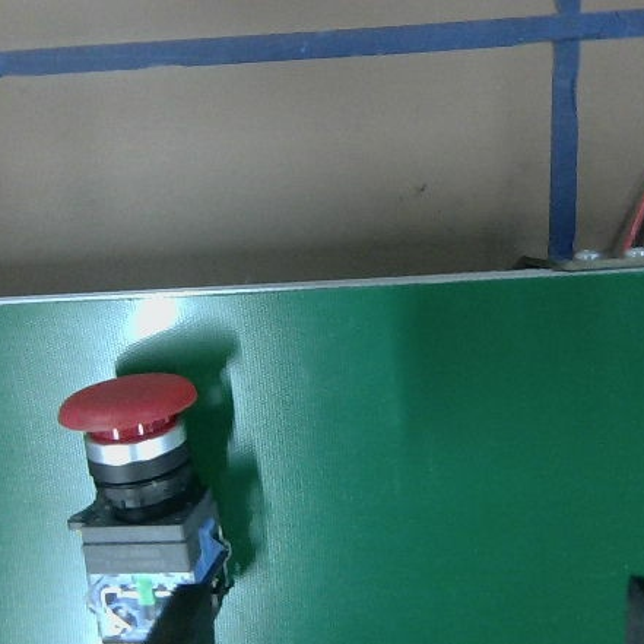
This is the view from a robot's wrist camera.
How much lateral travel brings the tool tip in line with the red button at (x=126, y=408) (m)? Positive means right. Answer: -0.081
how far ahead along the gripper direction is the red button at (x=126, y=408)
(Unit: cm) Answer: 4.0
